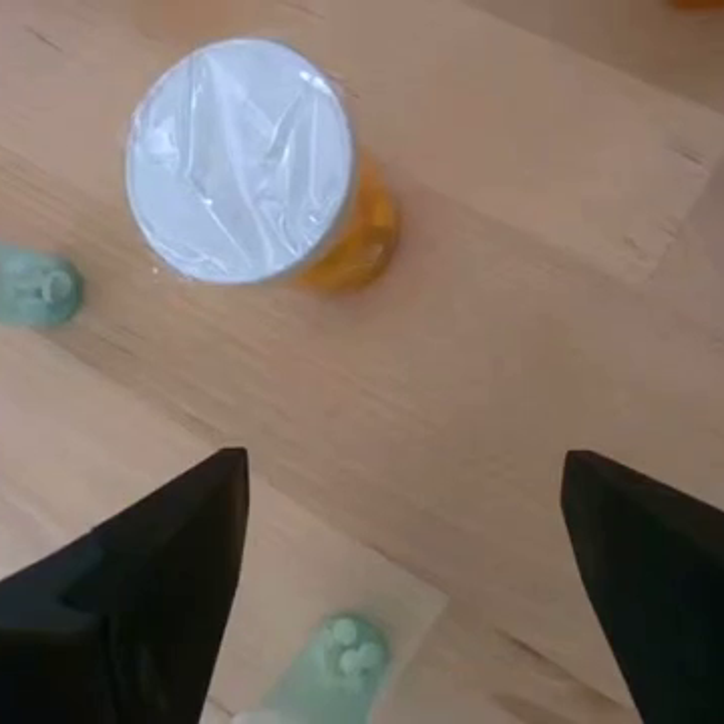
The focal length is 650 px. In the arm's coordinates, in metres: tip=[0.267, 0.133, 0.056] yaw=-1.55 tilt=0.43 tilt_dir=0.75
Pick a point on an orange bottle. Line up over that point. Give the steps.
Orange bottle: at (250, 165)
Where the gripper would land: (468, 421)
Offset right in the picture ~ -0.030 m
Offset up in the picture ~ 0.054 m
Picture right, in the arm's axes = (cos(yaw), sin(yaw)) = (cos(-1.55), sin(-1.55)) = (0.021, -1.000)
Picture up, in the arm's axes = (-sin(yaw), cos(yaw)) = (1.000, 0.021)
Move = offset right * picture right + offset up * picture up = -0.030 * (0.021, -1.000) + 0.054 * (1.000, 0.021) = (0.053, 0.031) m
Target = tip + move = (0.267, 0.133) + (0.053, 0.031) = (0.320, 0.164) m
Length of the move = sqrt(0.053**2 + 0.031**2) = 0.061 m
Lined up before moving (within 0.02 m)? 0.061 >= 0.02, so no
